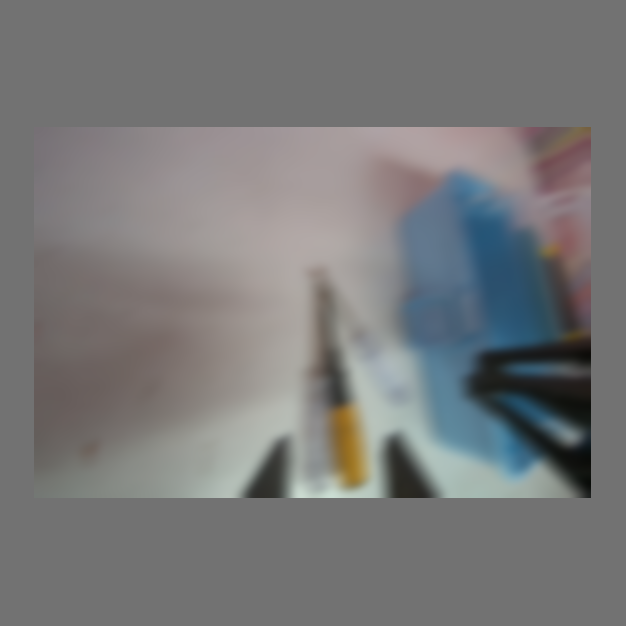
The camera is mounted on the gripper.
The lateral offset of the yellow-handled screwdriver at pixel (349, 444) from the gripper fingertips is 0.011 m right.
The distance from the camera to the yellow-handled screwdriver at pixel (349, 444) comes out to 0.181 m.
